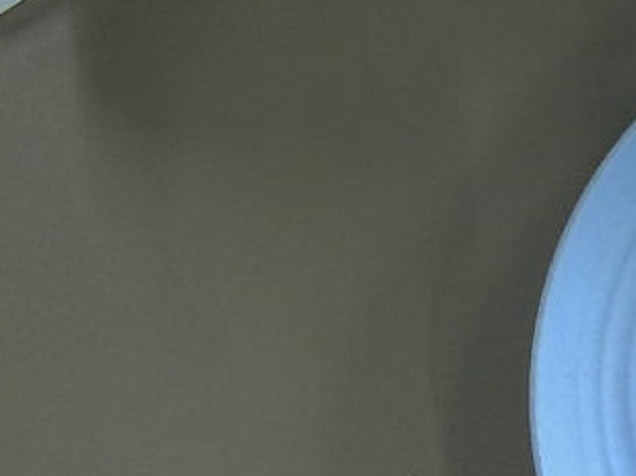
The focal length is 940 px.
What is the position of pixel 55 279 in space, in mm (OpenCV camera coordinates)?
(-83, 13, 313)

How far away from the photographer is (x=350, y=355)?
0.293 meters

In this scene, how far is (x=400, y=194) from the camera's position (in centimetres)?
29.4

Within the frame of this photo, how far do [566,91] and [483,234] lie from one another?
52mm

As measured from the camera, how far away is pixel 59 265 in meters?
0.313

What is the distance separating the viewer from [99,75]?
316 mm

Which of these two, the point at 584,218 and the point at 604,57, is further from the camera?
the point at 604,57

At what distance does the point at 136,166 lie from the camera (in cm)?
31.1

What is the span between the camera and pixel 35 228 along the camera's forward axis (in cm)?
31.6

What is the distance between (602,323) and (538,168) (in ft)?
0.172

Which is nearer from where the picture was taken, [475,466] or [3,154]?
[475,466]

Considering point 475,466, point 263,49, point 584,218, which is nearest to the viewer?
point 584,218

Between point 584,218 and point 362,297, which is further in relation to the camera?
point 362,297

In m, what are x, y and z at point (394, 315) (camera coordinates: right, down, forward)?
(0.024, 0.024, 0.291)

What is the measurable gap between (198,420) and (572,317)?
120 millimetres

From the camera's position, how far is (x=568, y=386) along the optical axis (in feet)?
0.869

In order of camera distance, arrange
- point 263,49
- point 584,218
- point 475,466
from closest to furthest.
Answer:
point 584,218, point 475,466, point 263,49

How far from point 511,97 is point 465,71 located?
17mm

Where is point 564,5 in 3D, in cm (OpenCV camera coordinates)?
(7.8, -7.4, 28.8)

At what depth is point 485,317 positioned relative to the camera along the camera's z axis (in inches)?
11.26

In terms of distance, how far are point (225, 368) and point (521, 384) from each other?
0.092 m

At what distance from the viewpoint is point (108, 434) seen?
305 mm

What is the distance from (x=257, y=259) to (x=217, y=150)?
0.038 m
